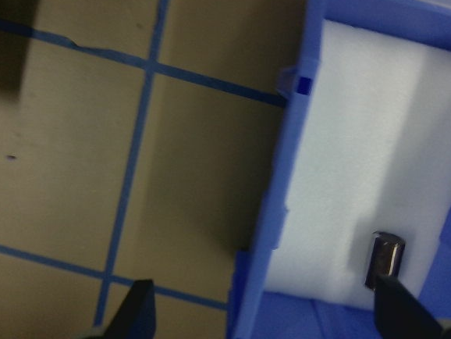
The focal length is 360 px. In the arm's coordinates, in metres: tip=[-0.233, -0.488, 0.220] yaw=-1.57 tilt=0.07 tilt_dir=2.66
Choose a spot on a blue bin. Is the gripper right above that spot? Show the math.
Blue bin: pixel (431, 10)
Spot straight below the gripper: (253, 175)
Offset right in the picture: about 0.136 m
Offset up in the picture: about 0.144 m
Picture right, in the arm's axes = (cos(yaw), sin(yaw)) = (cos(-1.57), sin(-1.57)) = (0.001, -1.000)
Picture up, in the arm's axes = (-sin(yaw), cos(yaw)) = (1.000, 0.001)
Move = offset right * picture right + offset up * picture up = 0.136 * (0.001, -1.000) + 0.144 * (1.000, 0.001) = (0.144, -0.136) m
Target = tip + move = (-0.233, -0.488) + (0.144, -0.136) = (-0.089, -0.624) m
Length of the move = sqrt(0.144^2 + (-0.136)^2) = 0.198 m
Lined up (within 0.02 m)? 0.198 >= 0.02, so no
